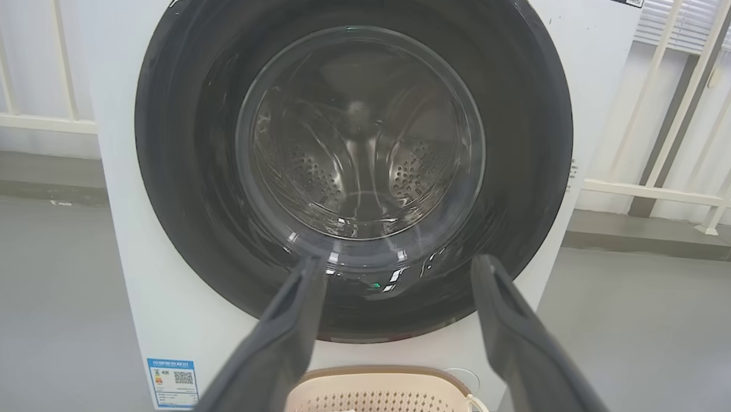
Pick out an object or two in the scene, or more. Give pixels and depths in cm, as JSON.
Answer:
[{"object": "steel drum", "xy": [358, 160], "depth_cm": 52.2}]

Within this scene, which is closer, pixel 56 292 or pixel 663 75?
pixel 56 292

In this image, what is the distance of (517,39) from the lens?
1.312 feet

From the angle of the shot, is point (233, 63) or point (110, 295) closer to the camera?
point (233, 63)

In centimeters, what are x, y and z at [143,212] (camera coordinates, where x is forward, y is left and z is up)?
(50.0, 28.0, -1.0)

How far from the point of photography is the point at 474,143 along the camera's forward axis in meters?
0.486

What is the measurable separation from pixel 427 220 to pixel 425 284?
92mm

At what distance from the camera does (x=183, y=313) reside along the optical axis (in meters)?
0.559

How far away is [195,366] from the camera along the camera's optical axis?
599 millimetres

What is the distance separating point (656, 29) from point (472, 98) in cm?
143.0

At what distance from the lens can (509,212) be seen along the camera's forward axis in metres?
0.475

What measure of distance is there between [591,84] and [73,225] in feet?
4.801

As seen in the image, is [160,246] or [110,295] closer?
[160,246]

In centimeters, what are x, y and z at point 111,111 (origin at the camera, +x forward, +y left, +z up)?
(45.7, 28.9, 10.7)

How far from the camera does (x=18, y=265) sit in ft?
3.366

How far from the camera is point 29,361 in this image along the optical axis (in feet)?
2.419

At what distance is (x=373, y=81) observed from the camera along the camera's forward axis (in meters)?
0.469

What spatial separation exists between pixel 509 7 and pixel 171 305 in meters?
0.573
